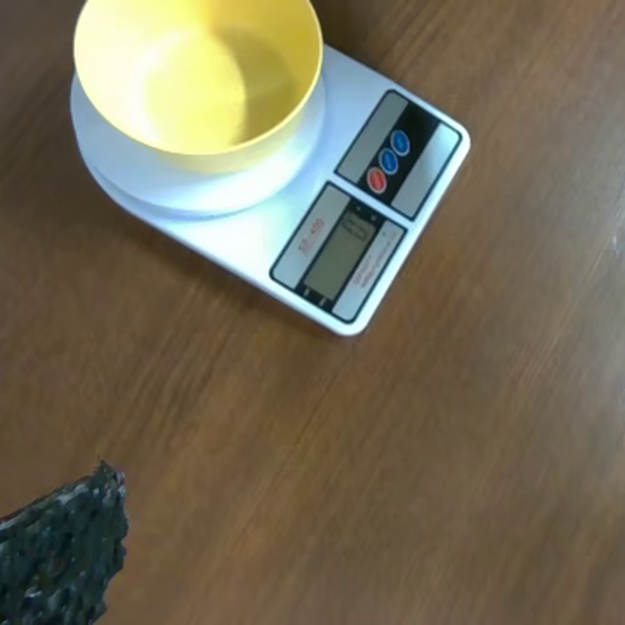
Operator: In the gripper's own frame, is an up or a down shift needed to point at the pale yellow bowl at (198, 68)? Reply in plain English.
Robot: In the gripper frame, pointing straight at the pale yellow bowl at (198, 68) requires the gripper to move up.
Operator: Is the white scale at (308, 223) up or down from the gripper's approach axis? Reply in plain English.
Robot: In the gripper's frame, pointing straight at the white scale at (308, 223) requires the gripper to move down.
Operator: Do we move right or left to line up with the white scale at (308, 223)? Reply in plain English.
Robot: To center on the white scale at (308, 223), the arm must translate left.
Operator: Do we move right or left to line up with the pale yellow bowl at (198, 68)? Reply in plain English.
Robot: To center on the pale yellow bowl at (198, 68), the arm must translate left.
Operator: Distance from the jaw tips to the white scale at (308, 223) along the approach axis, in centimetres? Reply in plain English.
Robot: The axial distance from the jaws to the white scale at (308, 223) is 24.4cm.
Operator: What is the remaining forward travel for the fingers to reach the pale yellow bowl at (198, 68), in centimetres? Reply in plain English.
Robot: Projected onto the approach axis, the distance from the fingertips to the pale yellow bowl at (198, 68) comes to 27.6cm.
